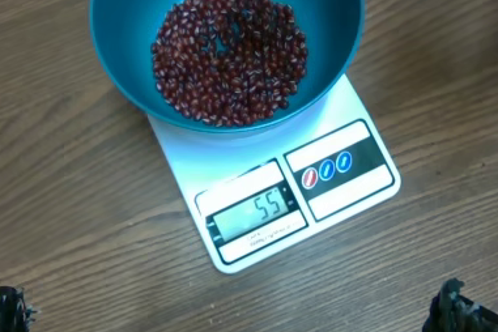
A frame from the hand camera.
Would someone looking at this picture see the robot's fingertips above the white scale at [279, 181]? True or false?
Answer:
false
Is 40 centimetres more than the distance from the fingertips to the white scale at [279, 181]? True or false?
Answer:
true
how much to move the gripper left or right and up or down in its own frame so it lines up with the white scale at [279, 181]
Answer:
3.4 centimetres right / 7.9 centimetres down
